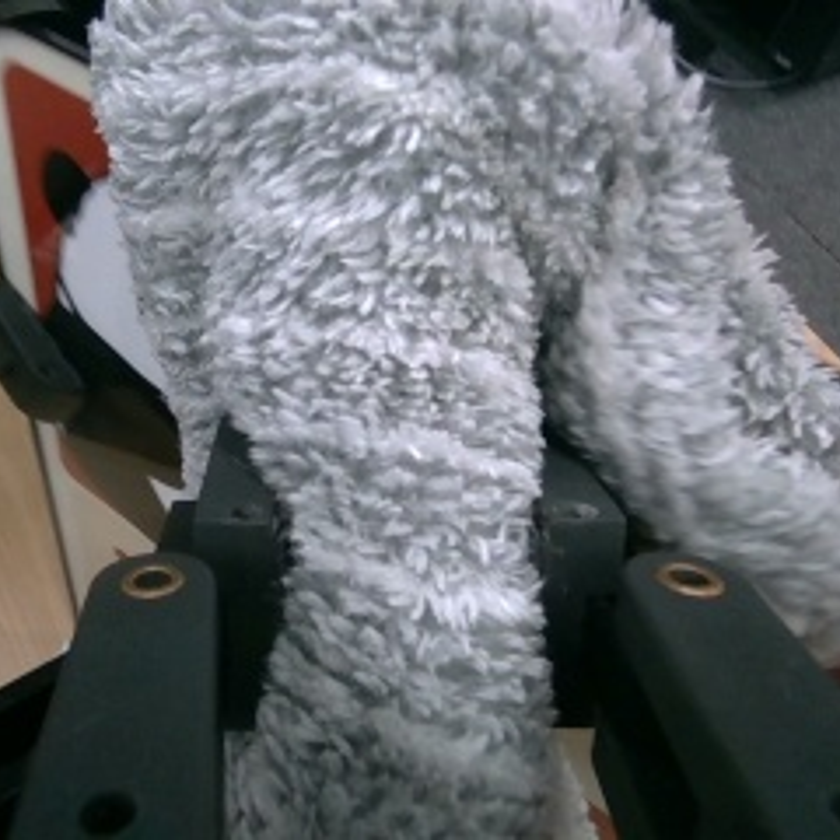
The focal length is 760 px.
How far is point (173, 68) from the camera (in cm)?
7.8
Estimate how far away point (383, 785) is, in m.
0.07
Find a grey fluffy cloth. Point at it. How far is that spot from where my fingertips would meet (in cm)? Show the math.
Where the fingertips would meet: pixel (372, 463), depth: about 11.2 cm
Grey fluffy cloth: pixel (453, 260), depth: about 7.4 cm
Ahead = object depth - fingertip depth = 7.4 - 11.2 = -3.8 cm
Right of the fingertips: about 0.5 cm
Down from the fingertips: about -2.2 cm
Straight-line distance = sqrt(ahead^2 + right^2 + down^2) = sqrt((-3.8)^2 + 0.5^2 + (-2.2)^2) = 4.4 cm
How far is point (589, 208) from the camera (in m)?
0.07
